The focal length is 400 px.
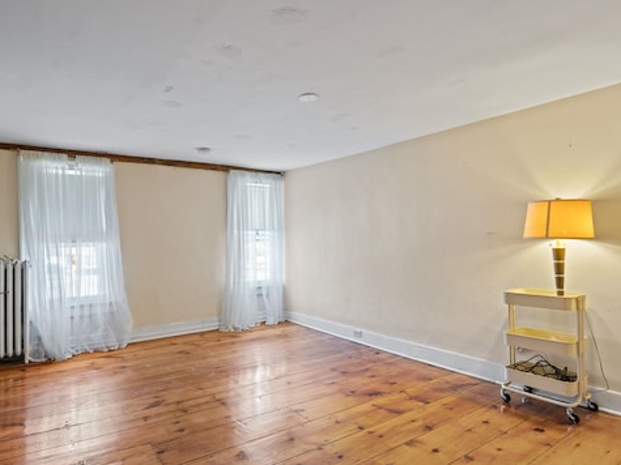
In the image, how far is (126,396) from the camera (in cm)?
313

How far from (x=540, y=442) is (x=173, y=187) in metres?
4.57

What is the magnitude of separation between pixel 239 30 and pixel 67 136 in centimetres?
279

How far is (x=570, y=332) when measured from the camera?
3.12m

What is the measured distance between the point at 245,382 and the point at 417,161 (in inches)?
108

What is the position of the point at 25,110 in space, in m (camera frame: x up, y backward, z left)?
(0.96, -3.02, 2.24)

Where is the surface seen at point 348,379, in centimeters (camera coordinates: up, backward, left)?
(-132, -360, -33)

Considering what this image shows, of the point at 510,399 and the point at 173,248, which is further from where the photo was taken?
the point at 173,248

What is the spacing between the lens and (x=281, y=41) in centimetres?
208

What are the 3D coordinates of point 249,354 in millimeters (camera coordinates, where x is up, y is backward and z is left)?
(-1328, -4305, 677)

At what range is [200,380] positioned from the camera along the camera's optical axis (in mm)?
3501

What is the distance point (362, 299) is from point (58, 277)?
3459mm

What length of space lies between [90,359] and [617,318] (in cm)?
466

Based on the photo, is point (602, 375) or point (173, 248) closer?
point (602, 375)

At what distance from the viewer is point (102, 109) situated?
9.99 ft

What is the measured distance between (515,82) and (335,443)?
2.61m

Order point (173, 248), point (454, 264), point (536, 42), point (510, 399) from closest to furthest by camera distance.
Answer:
point (536, 42)
point (510, 399)
point (454, 264)
point (173, 248)

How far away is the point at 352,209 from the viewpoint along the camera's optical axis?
4976mm

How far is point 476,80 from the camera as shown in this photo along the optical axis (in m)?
2.71

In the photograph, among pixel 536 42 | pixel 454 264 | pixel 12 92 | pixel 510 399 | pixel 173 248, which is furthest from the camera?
pixel 173 248

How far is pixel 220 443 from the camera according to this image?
2433 mm

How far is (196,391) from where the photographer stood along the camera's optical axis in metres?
3.26

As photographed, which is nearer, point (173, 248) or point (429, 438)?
point (429, 438)
